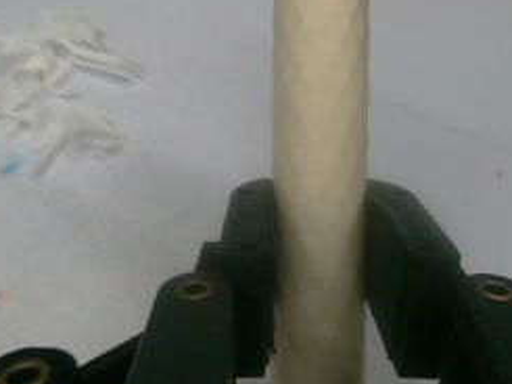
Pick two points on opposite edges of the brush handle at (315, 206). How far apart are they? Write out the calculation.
Actual size ≈ 1.8 cm
Opposite edges: (279, 206), (363, 207)
Size in the image = √((363 - 279)² + (207 - 206)²) = 84 px
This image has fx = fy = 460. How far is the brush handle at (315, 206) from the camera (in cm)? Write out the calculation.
Distance = focal length × actual size / size in the image = 460 × 1.8 / 84 = 9.9 cm
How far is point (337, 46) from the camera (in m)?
0.094
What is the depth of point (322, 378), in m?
0.095
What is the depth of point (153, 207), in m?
0.180
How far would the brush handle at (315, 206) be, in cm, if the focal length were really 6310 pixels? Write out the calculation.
Distance = focal length × actual size / size in the image = 6310 × 1.8 / 84 = 135.2 cm
